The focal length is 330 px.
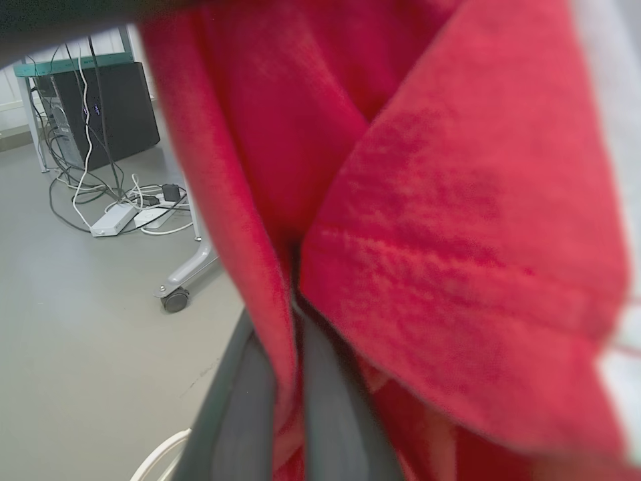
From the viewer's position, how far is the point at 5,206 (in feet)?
4.003

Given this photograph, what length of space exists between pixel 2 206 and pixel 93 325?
3.313ft

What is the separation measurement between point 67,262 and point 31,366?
1.302 ft

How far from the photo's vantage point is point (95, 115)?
1412mm

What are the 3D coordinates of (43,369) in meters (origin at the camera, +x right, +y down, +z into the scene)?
(-0.568, 0.267, 0.608)

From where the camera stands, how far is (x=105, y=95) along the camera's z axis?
1449 mm

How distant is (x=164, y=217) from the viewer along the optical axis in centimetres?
114.4

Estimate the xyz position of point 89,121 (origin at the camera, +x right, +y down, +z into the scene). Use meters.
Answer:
(-1.071, -0.556, 1.403)

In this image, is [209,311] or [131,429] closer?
[131,429]

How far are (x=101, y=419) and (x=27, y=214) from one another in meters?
1.085

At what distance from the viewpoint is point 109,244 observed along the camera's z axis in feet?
3.275

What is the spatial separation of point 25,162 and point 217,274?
1.698 meters

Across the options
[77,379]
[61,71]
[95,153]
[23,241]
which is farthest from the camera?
[95,153]

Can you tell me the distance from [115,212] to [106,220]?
0.051 metres

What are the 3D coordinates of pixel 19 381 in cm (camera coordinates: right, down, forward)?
(-60.0, 28.3, 58.1)

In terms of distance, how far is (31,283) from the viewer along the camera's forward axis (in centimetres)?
82.9

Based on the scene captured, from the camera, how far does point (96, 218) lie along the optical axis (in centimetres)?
113.4

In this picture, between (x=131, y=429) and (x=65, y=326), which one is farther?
(x=65, y=326)

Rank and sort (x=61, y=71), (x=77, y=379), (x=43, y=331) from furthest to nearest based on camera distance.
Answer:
(x=61, y=71)
(x=43, y=331)
(x=77, y=379)

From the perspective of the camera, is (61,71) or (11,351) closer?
(11,351)

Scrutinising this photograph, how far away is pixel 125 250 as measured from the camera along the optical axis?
975 mm

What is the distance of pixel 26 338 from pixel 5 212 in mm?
866

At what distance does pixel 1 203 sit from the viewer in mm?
1240
